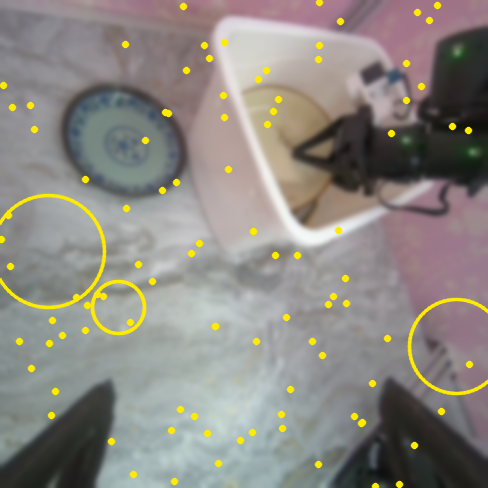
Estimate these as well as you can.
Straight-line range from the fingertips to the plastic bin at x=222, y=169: 266mm.
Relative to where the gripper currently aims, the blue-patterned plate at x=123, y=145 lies 162mm to the left and 28mm up.
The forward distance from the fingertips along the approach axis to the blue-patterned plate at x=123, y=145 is 324mm.
